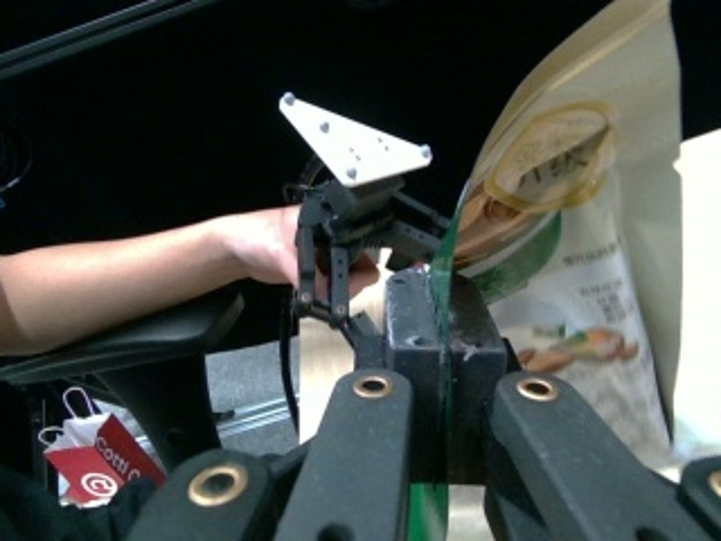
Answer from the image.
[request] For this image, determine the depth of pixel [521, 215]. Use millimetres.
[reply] 123 millimetres
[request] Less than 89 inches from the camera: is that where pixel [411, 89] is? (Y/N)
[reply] Y
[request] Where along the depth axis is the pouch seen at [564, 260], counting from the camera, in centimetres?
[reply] 14 centimetres
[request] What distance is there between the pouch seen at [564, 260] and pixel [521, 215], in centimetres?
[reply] 3 centimetres
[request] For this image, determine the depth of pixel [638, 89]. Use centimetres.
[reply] 10 centimetres
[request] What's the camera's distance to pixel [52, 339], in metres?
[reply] 0.43 metres
